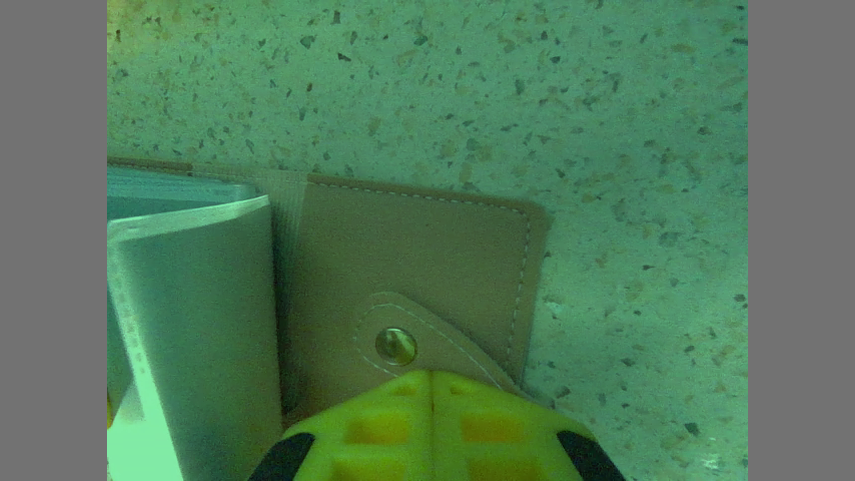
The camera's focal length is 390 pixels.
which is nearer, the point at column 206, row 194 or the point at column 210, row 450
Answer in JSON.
{"estimate": "point at column 210, row 450"}
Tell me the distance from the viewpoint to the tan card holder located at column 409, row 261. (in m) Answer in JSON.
{"estimate_m": 0.097}
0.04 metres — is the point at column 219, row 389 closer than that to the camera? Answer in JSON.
{"estimate": false}
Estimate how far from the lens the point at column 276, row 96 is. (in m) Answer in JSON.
{"estimate_m": 0.106}
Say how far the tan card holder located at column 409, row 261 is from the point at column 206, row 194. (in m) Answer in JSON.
{"estimate_m": 0.055}
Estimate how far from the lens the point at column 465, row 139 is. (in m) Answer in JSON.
{"estimate_m": 0.090}
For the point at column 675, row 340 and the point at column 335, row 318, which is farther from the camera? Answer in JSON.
{"estimate": "point at column 335, row 318"}
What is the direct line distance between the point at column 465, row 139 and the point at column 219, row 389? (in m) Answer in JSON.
{"estimate_m": 0.075}
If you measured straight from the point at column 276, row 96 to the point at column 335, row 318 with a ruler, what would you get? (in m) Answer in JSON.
{"estimate_m": 0.062}
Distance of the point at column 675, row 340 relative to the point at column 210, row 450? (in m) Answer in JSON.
{"estimate_m": 0.098}
